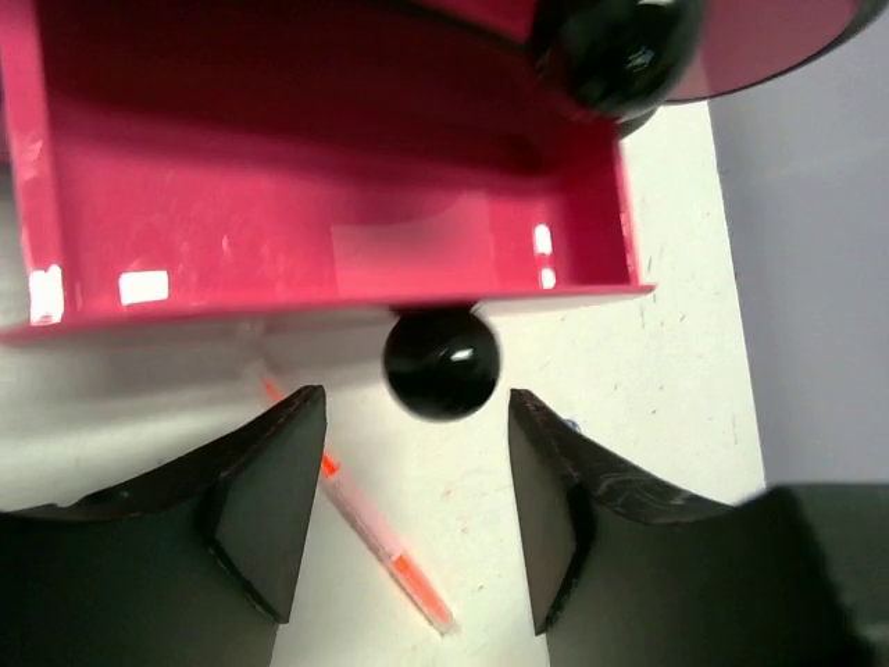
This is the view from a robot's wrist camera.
In a straight line, how far is the thin orange pen seen at (341, 487) from the fingertips, in centimetres? Digits only.
9.0

